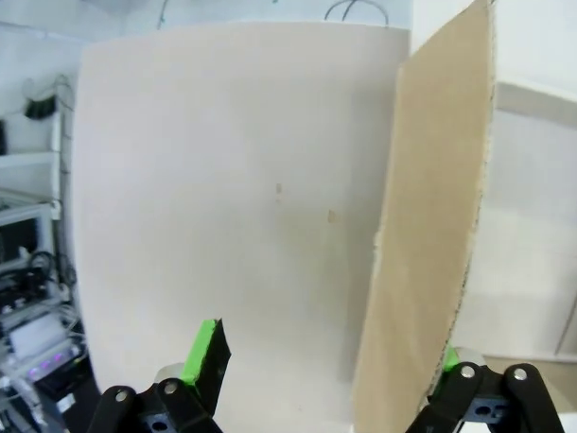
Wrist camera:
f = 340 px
(1) Next: point (x=185, y=298) or point (x=56, y=52), which is closer to the camera?
Solution: point (x=185, y=298)
(2) Which one is more in the foreground, point (x=142, y=277) or point (x=10, y=163)?
Solution: point (x=142, y=277)
(3) Compare point (x=527, y=104) with point (x=169, y=239): which one is closer to the camera?
Solution: point (x=527, y=104)
